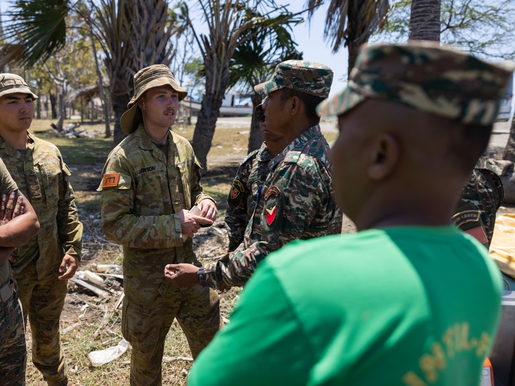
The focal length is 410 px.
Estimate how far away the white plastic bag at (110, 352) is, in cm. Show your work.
Edge pixels: (89, 360), (128, 344)
True size ≈ 37.7 cm
Size in the image = √((128 − 89)² + (360 − 344)²) = 42 px
Distance from the camera = focal length × true size ÷ size in the image = 410 × 37.7 ÷ 42 = 368.0 cm
